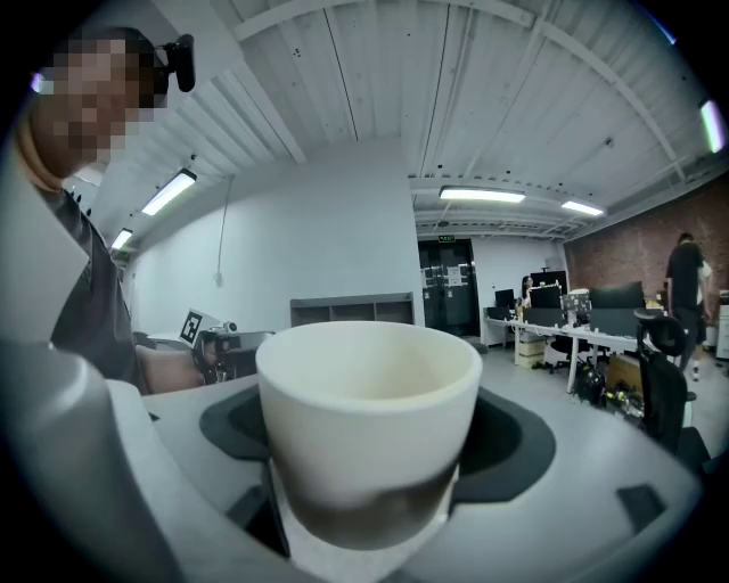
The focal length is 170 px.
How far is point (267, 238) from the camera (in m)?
1.437
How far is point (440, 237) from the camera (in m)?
3.169
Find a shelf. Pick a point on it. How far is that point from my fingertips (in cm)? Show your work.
Where the fingertips would meet: pixel (355, 372), depth ≈ 10.7 cm
Shelf: pixel (351, 310), depth ≈ 126.3 cm
Ahead = object depth − fingertip depth = 126.3 − 10.7 = 115.6 cm
Right of the fingertips ≈ -10.1 cm
Down from the fingertips ≈ 8.6 cm
Distance = √(ahead² + right² + down²) = √(115.6² + (-10.1)² + 8.6²) = 116.4 cm
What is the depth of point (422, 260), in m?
4.002
